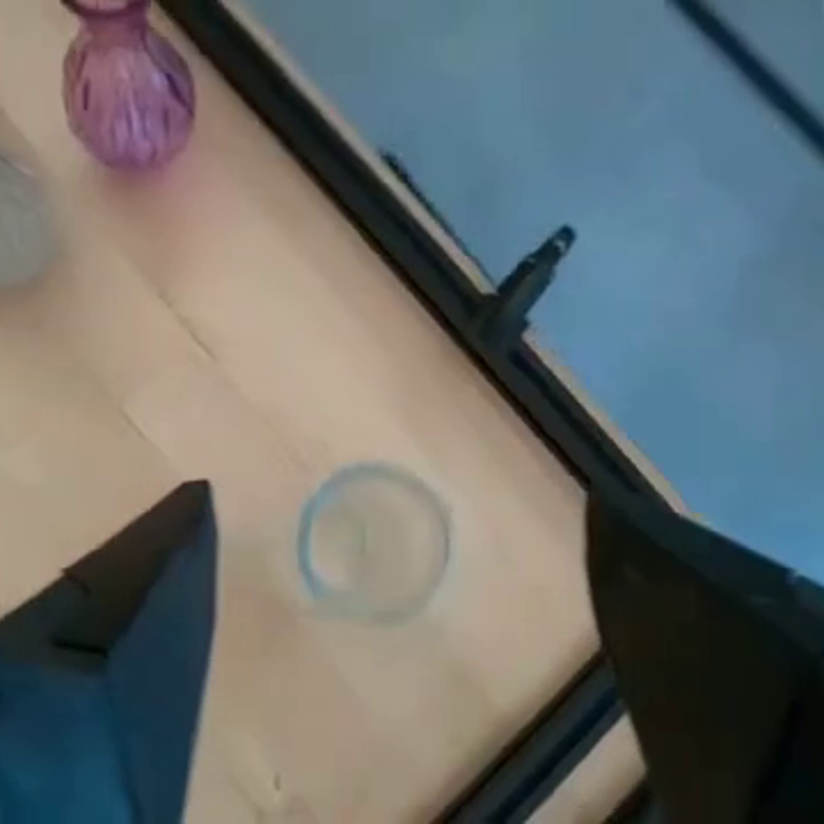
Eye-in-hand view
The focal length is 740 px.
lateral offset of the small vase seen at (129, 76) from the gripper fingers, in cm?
9.5 cm left

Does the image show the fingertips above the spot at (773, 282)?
no

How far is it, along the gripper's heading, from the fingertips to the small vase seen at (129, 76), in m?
0.240 m

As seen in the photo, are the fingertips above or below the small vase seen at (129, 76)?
below

